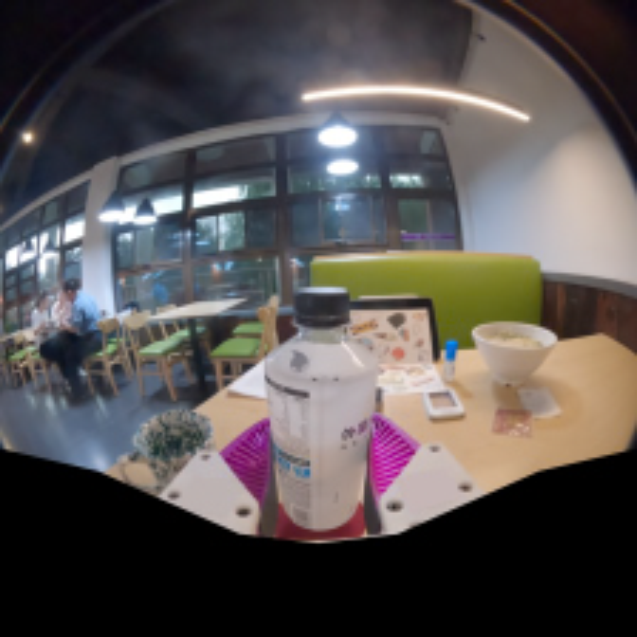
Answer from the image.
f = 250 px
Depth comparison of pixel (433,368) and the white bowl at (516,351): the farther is pixel (433,368).
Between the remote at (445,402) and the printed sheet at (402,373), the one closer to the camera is the remote.
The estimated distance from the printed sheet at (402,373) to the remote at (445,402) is 15 centimetres.
